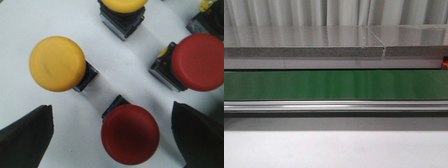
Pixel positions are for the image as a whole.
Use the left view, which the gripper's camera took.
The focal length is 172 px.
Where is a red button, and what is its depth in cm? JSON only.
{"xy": [130, 133], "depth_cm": 11.4}
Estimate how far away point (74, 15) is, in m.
0.196
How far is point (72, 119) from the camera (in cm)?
19.0
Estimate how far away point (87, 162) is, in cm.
18.7
